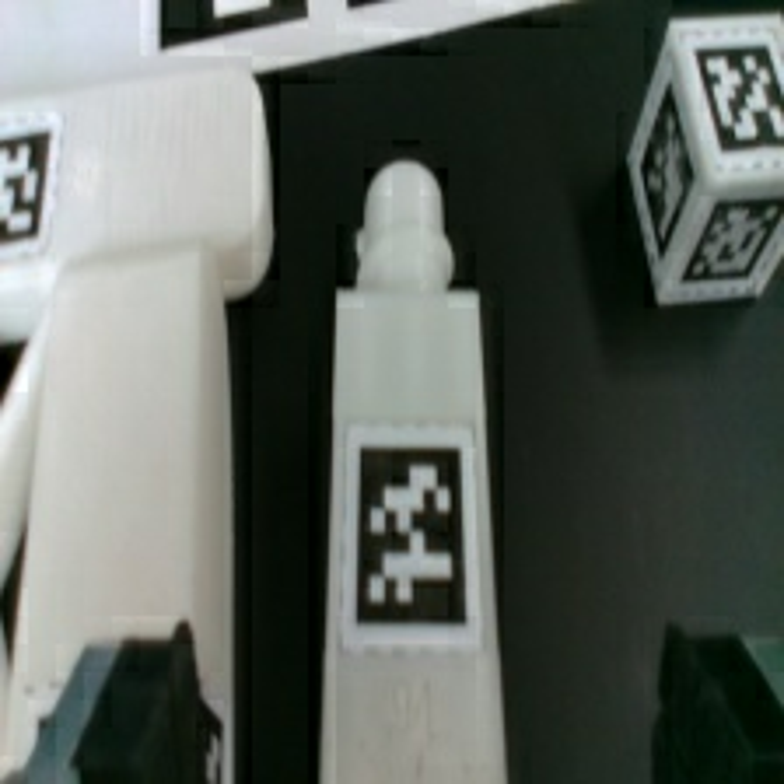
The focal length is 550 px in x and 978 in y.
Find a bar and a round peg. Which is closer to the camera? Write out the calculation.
Bar: pixel (414, 421), depth ≈ 10.8 cm
Round peg: pixel (407, 218), depth ≈ 12.8 cm
Comparison: 10.8 < 12.8
Answer: bar
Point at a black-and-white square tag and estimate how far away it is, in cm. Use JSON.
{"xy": [414, 533], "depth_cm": 10.1}
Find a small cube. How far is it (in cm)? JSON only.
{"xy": [719, 159], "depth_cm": 13.0}
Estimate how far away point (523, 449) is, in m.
0.141
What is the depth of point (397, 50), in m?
0.181
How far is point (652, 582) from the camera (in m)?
0.132
